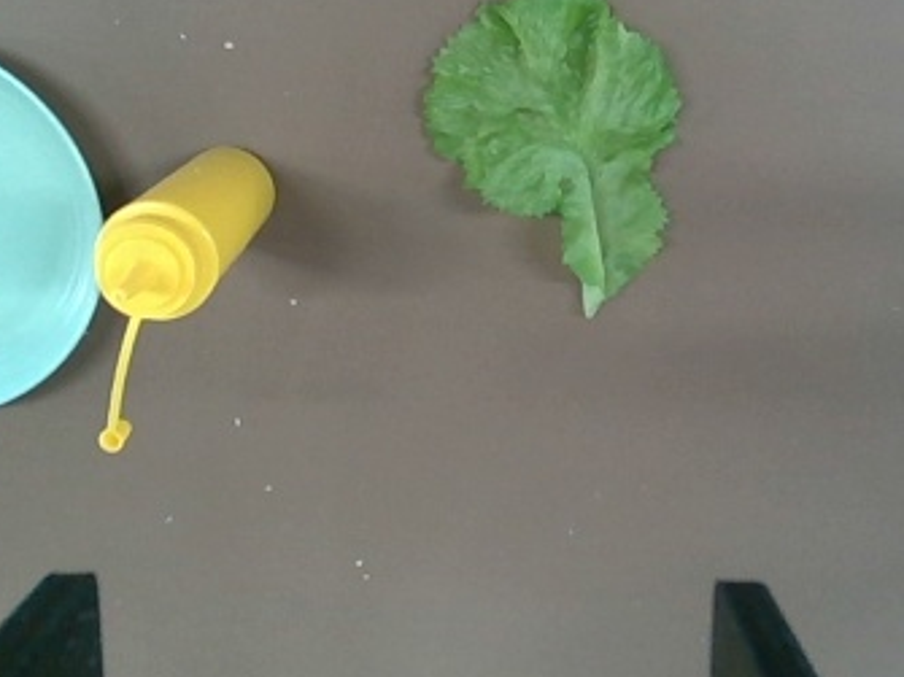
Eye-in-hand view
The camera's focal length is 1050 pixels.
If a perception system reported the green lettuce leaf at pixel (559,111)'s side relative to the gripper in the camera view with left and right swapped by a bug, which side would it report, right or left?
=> left
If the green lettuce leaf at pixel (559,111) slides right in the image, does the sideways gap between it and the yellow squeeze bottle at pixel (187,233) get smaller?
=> no
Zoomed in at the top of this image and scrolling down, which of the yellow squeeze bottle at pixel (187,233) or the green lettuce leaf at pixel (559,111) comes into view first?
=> the green lettuce leaf
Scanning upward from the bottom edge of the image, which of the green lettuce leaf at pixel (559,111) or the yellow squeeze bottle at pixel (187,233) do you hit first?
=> the yellow squeeze bottle
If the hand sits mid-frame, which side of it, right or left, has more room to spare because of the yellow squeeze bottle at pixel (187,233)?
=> right
